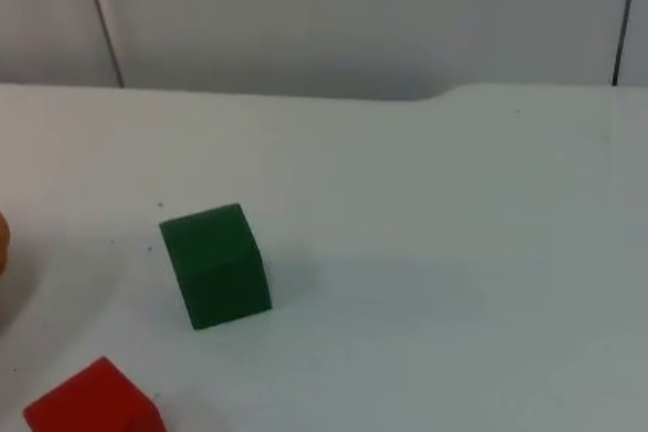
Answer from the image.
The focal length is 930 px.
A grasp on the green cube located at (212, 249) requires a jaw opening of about 4.8 cm.
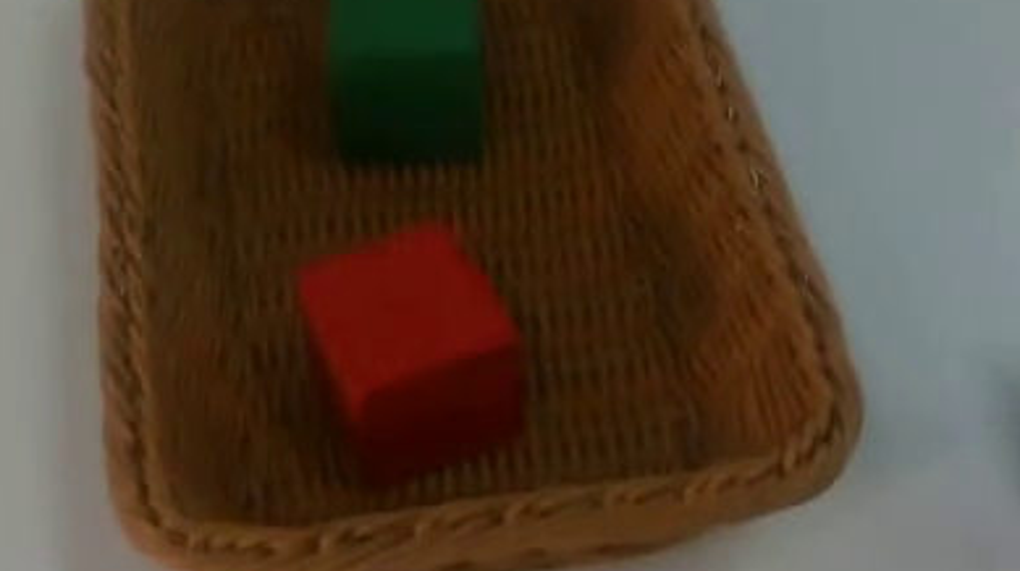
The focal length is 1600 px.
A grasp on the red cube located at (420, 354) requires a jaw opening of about 5.3 cm.
